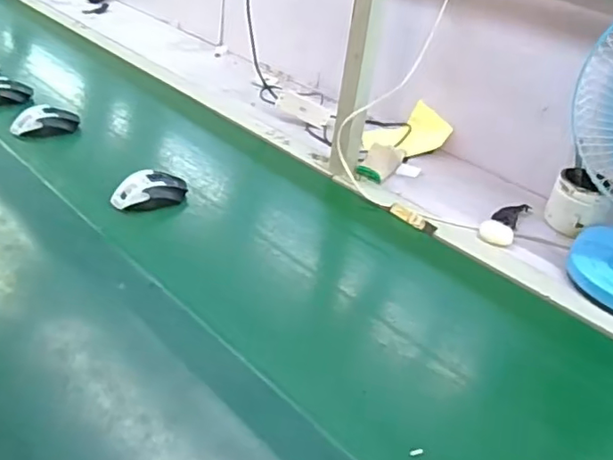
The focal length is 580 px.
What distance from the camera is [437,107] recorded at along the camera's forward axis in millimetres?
1190

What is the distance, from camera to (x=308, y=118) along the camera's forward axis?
1.214m

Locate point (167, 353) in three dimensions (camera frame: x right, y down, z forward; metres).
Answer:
(-0.155, 0.137, 0.678)

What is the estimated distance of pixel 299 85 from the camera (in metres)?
1.433

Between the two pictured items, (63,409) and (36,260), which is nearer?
(63,409)

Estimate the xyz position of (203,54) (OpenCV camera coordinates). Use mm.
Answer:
(-273, -470, 1529)

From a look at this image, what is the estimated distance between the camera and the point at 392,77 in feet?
3.836

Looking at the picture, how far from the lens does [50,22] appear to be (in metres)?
1.808

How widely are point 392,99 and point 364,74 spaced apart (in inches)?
11.53

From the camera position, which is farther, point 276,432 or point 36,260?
point 36,260

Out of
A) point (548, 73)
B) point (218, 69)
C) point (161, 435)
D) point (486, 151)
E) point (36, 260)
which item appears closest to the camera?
point (161, 435)

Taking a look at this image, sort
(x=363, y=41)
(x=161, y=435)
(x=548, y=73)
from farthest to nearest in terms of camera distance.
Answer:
(x=548, y=73) > (x=363, y=41) > (x=161, y=435)

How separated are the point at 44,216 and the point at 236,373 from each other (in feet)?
1.385

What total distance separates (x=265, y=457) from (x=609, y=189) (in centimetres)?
55.3

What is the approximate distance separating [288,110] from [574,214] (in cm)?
59.9

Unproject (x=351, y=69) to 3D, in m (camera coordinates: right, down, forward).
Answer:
(0.076, -0.268, 0.949)

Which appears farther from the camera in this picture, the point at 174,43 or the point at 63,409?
the point at 174,43

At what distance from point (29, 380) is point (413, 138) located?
2.703 feet

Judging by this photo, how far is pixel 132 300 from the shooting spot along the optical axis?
0.746 meters

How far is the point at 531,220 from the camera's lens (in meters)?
0.999

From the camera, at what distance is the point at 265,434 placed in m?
0.594

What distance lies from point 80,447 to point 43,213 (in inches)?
16.86

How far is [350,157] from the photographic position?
101.5 centimetres
